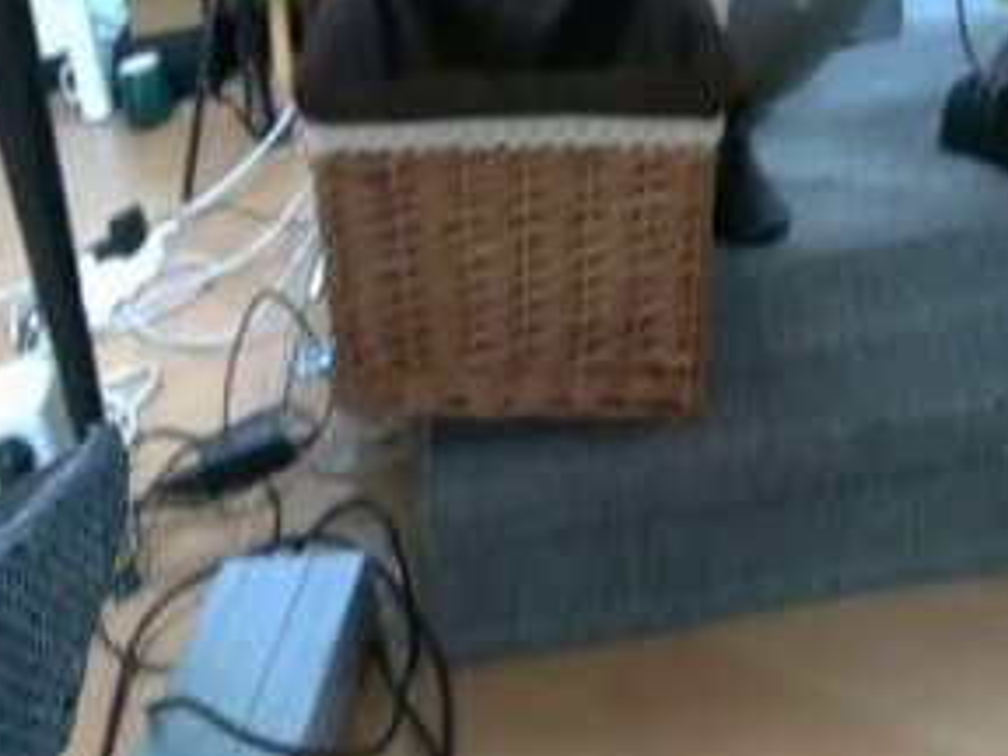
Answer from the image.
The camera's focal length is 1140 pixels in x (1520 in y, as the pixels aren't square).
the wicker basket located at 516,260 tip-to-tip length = 29 cm.
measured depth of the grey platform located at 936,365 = 91 cm.
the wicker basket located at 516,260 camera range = 86 cm.
